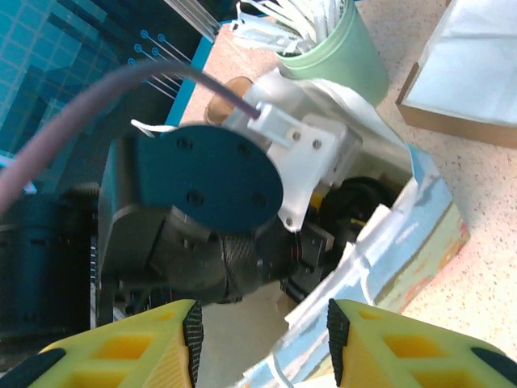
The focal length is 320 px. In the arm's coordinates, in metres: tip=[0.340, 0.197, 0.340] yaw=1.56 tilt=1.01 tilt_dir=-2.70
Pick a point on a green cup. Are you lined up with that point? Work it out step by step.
Green cup: at (347, 60)
Going straight down, the gripper lands at: (440, 326)
Error right in the image ≈ -0.021 m
Error up in the image ≈ 0.297 m
Image right, in the arm's axes = (cos(yaw), sin(yaw)) = (cos(1.56), sin(1.56)) = (0.011, 1.000)
Image up, in the arm's axes = (-sin(yaw), cos(yaw)) = (-1.000, 0.011)
Move = error right · image right + error up · image up = -0.021 · (0.011, 1.000) + 0.297 · (-1.000, 0.011) = (-0.297, -0.018) m
New position = tip + move = (0.340, 0.197) + (-0.297, -0.018) = (0.043, 0.179) m
Length of the move = √((-0.297)² + (-0.018)²) = 0.298 m
Lined up (within 0.02 m)? 0.298 ≥ 0.02, so no
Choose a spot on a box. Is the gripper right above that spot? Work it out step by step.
Box: at (493, 133)
Going straight down, the gripper lands at: (440, 326)
Error right in the image ≈ 0.096 m
Error up in the image ≈ 0.188 m
Image right, in the arm's axes = (cos(yaw), sin(yaw)) = (cos(1.56), sin(1.56)) = (0.011, 1.000)
Image up, in the arm's axes = (-sin(yaw), cos(yaw)) = (-1.000, 0.011)
Move = error right · image right + error up · image up = 0.096 · (0.011, 1.000) + 0.188 · (-1.000, 0.011) = (-0.187, 0.098) m
New position = tip + move = (0.340, 0.197) + (-0.187, 0.098) = (0.153, 0.295) m
Length of the move = √((-0.187)² + 0.098²) = 0.211 m
Lined up (within 0.02 m)? 0.211 ≥ 0.02, so no
